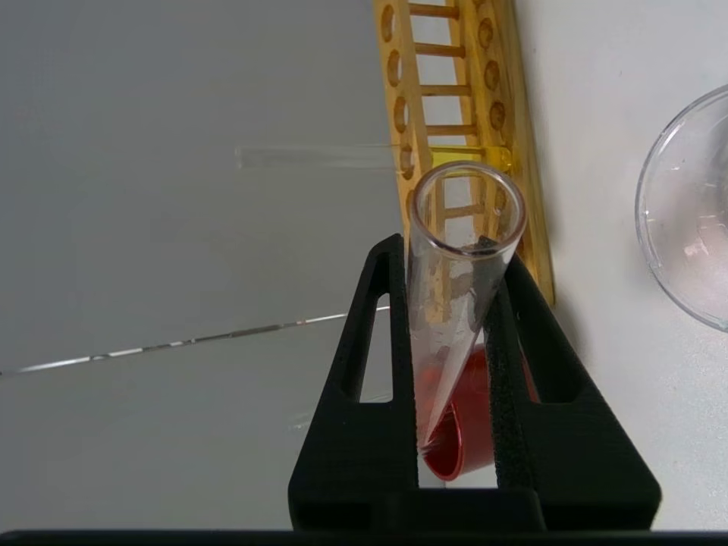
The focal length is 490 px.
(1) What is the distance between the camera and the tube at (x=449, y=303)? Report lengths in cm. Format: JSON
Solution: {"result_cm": 10.7}
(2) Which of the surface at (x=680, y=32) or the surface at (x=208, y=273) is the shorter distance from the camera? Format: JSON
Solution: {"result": "surface at (x=680, y=32)"}
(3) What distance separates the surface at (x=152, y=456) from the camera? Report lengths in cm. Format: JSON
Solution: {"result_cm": 43.8}
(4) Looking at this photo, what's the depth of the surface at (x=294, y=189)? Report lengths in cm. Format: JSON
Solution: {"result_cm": 48.1}
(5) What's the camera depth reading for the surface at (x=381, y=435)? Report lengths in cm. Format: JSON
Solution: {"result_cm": 7.7}
